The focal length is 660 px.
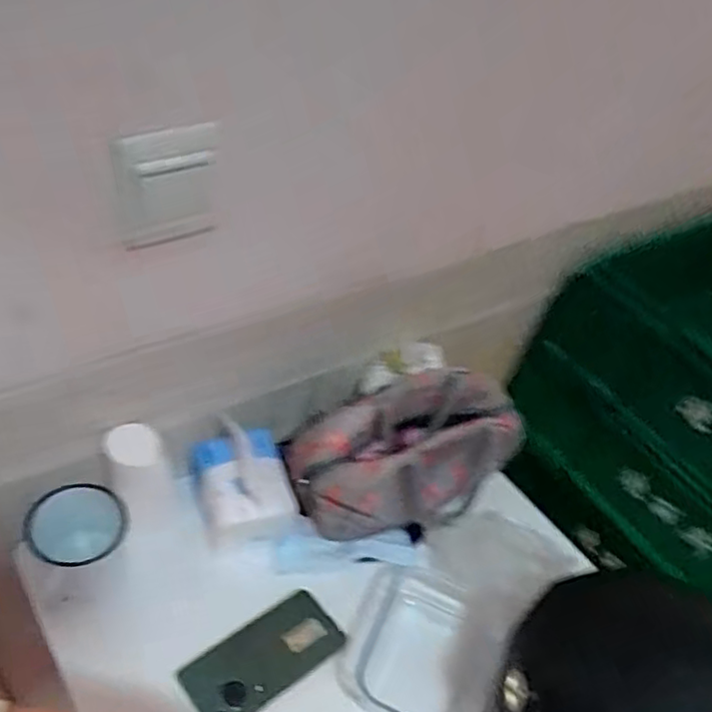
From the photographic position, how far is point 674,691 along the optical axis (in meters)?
0.544

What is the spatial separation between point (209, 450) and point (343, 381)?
0.749ft

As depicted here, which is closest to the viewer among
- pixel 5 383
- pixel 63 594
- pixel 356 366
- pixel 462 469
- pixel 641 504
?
pixel 5 383

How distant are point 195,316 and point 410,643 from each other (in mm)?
401

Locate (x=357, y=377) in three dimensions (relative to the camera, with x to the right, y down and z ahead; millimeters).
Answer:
(-2, 35, 877)

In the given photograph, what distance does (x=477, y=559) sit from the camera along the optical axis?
714 mm

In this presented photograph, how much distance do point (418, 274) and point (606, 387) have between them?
35.3 cm

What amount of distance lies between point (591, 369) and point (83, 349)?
698 mm

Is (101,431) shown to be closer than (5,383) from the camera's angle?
No

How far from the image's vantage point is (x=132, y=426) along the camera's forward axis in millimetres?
648

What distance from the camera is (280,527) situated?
27.91 inches

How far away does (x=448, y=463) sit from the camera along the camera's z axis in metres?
0.700

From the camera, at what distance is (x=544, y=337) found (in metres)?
1.054

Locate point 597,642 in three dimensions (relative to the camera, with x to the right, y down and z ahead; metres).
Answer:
(0.212, 0.257, 0.583)

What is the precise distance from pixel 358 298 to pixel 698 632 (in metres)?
0.453

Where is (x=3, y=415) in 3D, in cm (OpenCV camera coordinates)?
(-31.2, 5.3, 54.2)

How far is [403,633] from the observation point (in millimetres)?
662

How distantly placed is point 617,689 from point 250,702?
0.327m

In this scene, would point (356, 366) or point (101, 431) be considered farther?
point (356, 366)

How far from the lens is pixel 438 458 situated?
68.0 cm

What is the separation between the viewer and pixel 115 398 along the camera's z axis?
60.6 centimetres

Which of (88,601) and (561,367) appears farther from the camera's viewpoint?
(561,367)

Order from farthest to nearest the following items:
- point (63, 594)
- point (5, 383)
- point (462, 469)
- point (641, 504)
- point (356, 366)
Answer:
point (641, 504)
point (356, 366)
point (462, 469)
point (63, 594)
point (5, 383)
